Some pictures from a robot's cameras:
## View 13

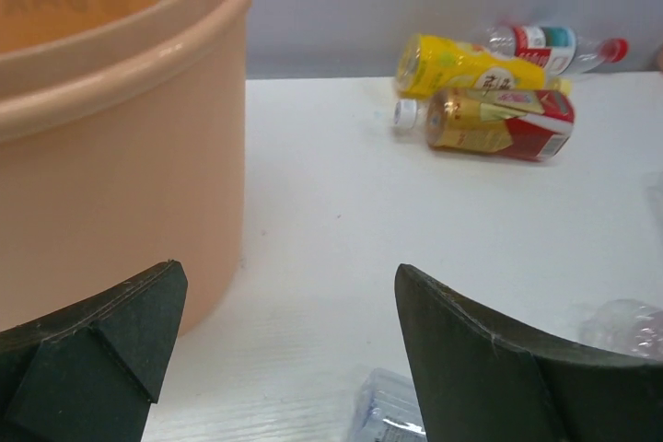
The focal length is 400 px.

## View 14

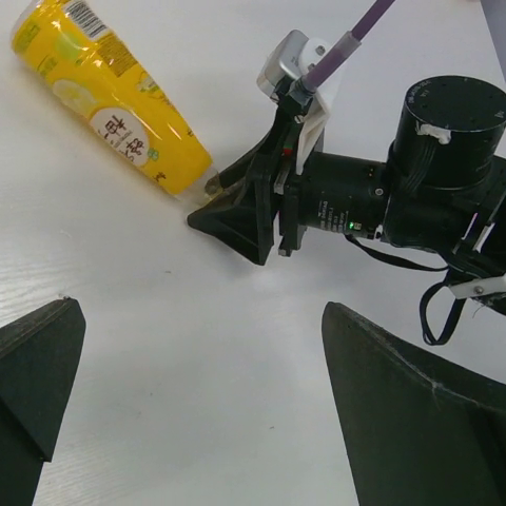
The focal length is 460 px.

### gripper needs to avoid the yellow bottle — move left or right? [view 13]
left

